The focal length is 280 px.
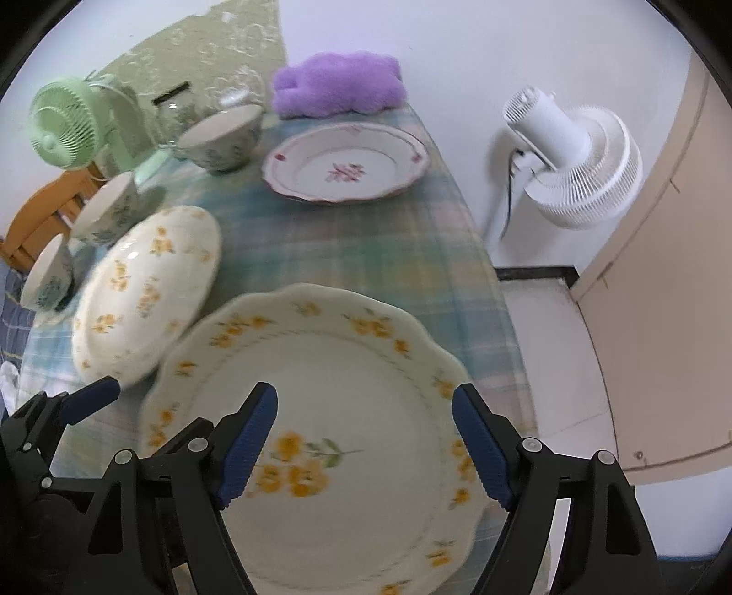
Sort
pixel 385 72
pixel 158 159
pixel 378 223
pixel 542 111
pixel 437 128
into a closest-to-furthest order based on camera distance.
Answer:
pixel 378 223, pixel 542 111, pixel 385 72, pixel 158 159, pixel 437 128

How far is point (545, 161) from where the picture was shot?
0.382 metres

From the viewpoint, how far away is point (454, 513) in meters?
0.118

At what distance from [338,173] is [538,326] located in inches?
39.82

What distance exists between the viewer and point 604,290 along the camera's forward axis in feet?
2.654

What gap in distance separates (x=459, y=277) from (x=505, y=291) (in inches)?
38.24

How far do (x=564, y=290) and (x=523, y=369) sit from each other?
1.166 m

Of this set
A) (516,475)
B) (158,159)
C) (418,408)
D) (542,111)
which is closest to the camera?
(516,475)

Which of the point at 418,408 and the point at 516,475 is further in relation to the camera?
the point at 418,408

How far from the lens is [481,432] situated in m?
0.080

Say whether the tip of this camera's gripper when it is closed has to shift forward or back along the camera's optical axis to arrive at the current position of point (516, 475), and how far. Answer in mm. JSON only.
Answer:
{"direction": "back", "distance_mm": 68}

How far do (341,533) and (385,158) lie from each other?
35.7 centimetres

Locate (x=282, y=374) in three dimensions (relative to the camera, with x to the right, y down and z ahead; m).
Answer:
(-0.053, 0.040, 0.177)

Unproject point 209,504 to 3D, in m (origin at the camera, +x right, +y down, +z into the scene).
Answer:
(-0.037, 0.045, 0.048)

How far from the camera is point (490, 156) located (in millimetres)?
564

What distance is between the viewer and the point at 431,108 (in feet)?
1.515

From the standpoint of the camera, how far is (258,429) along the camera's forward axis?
0.291 ft

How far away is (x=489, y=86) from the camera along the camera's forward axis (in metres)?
0.398

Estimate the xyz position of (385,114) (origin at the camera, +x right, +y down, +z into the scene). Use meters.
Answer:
(0.037, -0.331, 0.384)

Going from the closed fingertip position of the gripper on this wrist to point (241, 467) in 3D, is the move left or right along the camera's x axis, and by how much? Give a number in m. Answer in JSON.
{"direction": "left", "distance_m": 0.039}

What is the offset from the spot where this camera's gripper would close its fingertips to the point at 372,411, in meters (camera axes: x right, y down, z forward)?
(0.004, 0.024, 0.038)

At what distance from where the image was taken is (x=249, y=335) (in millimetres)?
178

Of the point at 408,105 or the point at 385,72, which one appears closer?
the point at 385,72

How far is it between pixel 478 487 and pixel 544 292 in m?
1.175

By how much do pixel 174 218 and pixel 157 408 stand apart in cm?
20.1

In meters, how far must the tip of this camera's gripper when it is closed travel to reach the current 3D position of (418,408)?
0.046

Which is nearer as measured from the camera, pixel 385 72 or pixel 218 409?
pixel 218 409
